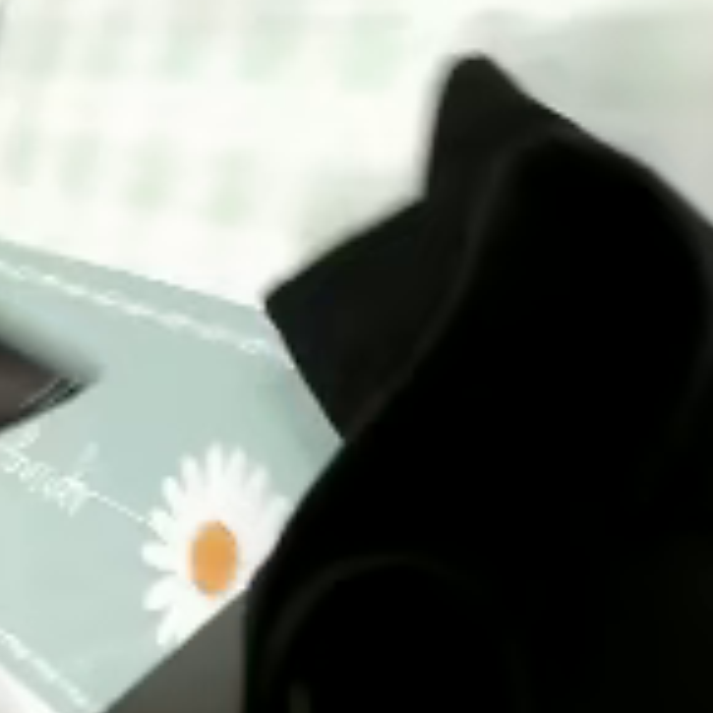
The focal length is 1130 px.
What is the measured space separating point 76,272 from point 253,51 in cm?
18.9

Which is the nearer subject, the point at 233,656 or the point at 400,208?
the point at 233,656

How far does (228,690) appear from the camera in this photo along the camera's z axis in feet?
0.483

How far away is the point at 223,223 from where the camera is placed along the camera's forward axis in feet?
2.033

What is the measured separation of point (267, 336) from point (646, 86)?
0.723ft

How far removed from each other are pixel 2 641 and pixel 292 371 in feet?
0.992

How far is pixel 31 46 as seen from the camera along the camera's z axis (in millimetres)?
793

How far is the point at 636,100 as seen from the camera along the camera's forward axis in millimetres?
467

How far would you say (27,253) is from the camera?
0.757 metres

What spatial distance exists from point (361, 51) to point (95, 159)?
222 mm

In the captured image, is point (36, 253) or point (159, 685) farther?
point (36, 253)

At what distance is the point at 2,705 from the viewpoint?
0.700 m

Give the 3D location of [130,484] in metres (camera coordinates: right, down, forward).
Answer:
(-0.131, 0.074, 0.642)

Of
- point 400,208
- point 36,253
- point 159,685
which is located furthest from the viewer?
point 36,253

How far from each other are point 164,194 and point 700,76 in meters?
0.322

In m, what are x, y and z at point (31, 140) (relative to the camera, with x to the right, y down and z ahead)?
(-0.225, -0.150, 0.773)

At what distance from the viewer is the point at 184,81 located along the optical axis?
66.6cm

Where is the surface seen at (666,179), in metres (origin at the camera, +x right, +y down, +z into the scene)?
(0.119, -0.068, 0.451)

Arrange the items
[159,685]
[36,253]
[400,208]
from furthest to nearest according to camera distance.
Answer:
[36,253] → [400,208] → [159,685]

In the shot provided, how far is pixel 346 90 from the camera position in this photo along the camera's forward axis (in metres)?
0.574

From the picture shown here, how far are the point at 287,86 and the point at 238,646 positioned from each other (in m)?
0.479

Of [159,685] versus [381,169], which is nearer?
[159,685]

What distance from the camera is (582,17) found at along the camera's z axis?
492mm
